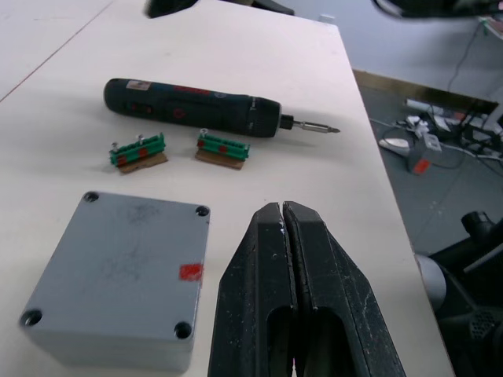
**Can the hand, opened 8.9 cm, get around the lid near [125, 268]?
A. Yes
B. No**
A

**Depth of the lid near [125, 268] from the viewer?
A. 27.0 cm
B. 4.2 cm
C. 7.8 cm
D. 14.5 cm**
D

